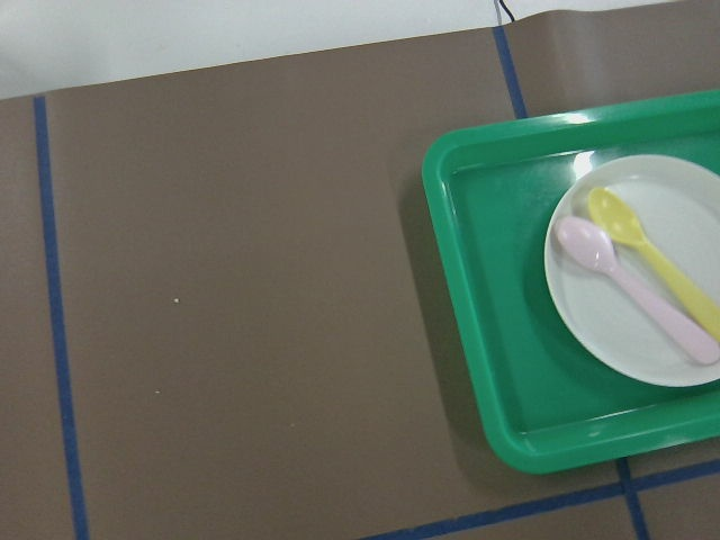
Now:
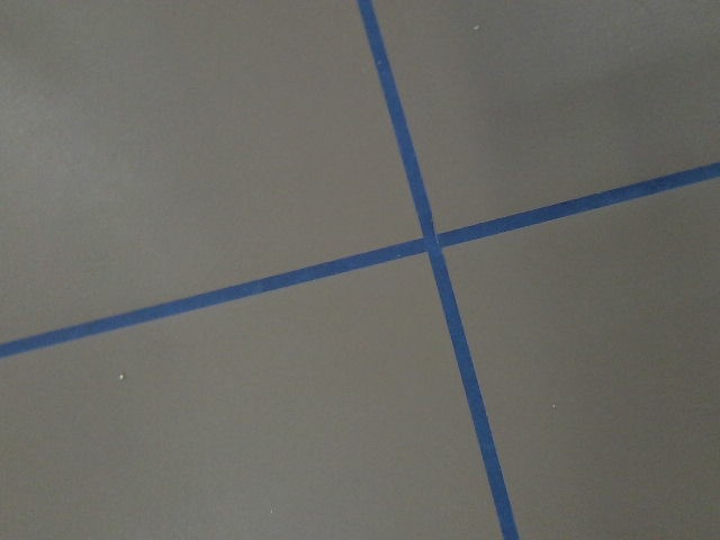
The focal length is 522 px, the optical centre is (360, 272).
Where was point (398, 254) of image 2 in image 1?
out of view
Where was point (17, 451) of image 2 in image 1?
out of view
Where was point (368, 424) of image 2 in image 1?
out of view
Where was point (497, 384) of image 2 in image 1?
out of view
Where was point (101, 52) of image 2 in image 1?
out of view
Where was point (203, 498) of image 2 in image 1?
out of view
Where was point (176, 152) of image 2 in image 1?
out of view
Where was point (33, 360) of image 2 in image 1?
out of view
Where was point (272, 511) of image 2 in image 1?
out of view
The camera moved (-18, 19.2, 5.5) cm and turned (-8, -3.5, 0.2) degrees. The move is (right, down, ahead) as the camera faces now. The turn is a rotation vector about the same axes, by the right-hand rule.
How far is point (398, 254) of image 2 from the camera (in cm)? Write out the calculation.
In image 1: out of view, so can't triangulate
Depth by eye: about 35.6 cm
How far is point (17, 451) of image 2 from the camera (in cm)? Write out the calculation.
In image 1: out of view, so can't triangulate
Depth by eye: about 36.9 cm
